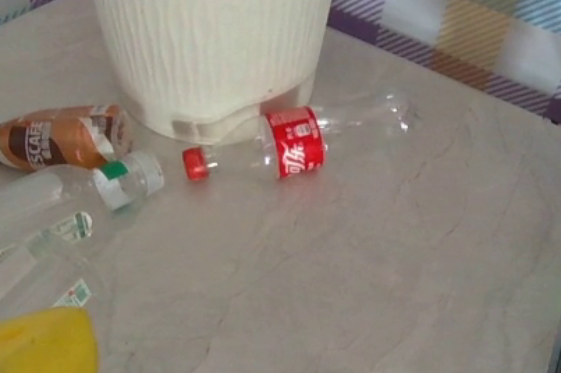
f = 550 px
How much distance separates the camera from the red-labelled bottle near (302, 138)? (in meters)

0.514m

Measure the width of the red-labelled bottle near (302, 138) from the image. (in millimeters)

63mm

